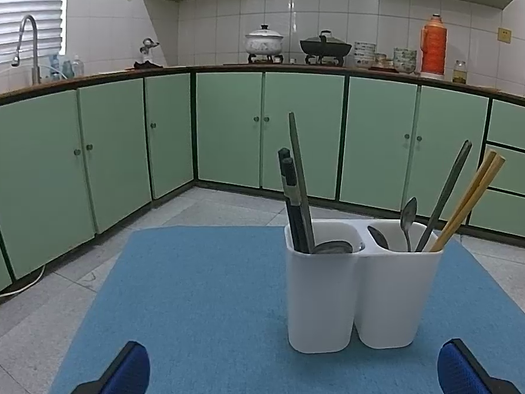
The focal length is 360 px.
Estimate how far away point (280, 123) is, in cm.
191.0
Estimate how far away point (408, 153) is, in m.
1.729
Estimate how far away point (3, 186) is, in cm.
101.2
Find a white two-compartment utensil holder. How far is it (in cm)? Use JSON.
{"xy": [321, 281], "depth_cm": 31.7}
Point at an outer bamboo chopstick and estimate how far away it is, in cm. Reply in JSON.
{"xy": [491, 172], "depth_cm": 26.9}
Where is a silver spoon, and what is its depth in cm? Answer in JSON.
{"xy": [409, 212], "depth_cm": 36.3}
